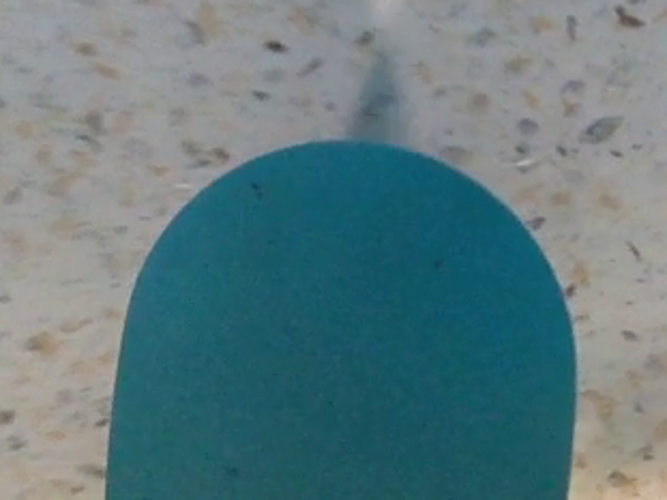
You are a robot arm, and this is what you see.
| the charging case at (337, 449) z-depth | 2.8 inches |
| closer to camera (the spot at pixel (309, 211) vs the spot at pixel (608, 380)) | the spot at pixel (309, 211) |
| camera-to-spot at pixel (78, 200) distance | 4.1 inches |
